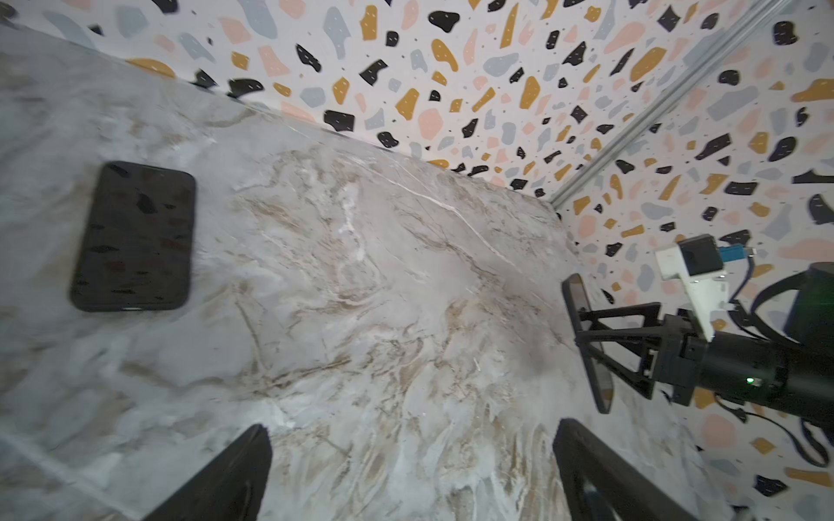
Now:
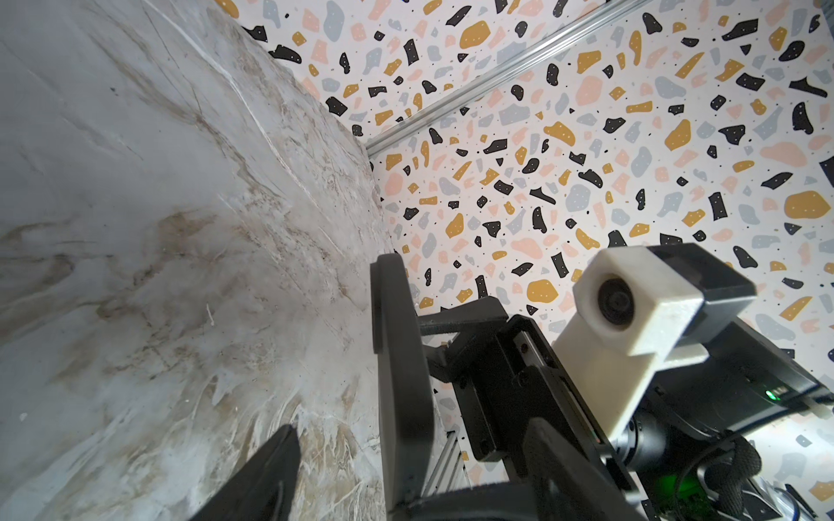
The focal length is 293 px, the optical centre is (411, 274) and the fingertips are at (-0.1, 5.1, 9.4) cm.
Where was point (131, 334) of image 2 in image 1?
[447, 376]
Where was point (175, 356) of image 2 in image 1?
[467, 389]
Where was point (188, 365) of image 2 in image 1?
[474, 395]
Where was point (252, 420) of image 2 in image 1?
[514, 438]
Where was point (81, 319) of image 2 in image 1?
[430, 369]
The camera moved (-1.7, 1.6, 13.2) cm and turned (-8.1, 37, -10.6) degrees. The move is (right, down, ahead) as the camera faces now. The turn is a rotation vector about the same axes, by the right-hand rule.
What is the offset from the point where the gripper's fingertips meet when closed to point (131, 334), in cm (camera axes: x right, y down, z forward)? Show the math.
Match in image 1: (447, 376)
Lens distortion: small
Corrected for the turn = (447, 376) rotated by (8.1, -37, 10.6) degrees = (226, 329)
Parallax in x = 226 − 131 = 95 px
Pixels from centre = 226 − 411 = -185 px
Depth = (focal length × move right − pixels from centre × move ahead) / parallax = (293 × (-1.7) − (-185) × 13.2) / 95 = (-498.1 − (-2442)) / 95 = 1943.9 / 95 = 20.5 cm
Right of the camera ≈ -19.6 cm
Down from the camera ≈ 3.9 cm
Offset = (right, down, depth) − fingertips = (-19.6, 3.9, 20.5) − (-0.1, 5.1, 9.4) = (-19.5, -1.2, 11.1) cm
Between the fingers? no
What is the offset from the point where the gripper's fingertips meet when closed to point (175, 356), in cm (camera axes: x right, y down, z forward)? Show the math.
Match in image 1: (467, 389)
Lens distortion: small
Corrected for the turn = (467, 389) rotated by (8.1, -37, 10.6) degrees = (249, 342)
Parallax in x = 249 − 175 = 74 px
Pixels from centre = 249 − 411 = -162 px
Depth = (focal length × move right − pixels from centre × move ahead) / parallax = (293 × (-1.7) − (-162) × 13.2) / 74 = (-498.1 − (-2138.4)) / 74 = 1640.3 / 74 = 22.2 cm
Right of the camera ≈ -17.9 cm
Down from the camera ≈ 5.8 cm
Offset = (right, down, depth) − fingertips = (-17.9, 5.8, 22.2) − (-0.1, 5.1, 9.4) = (-17.8, 0.7, 12.8) cm
Between the fingers? no
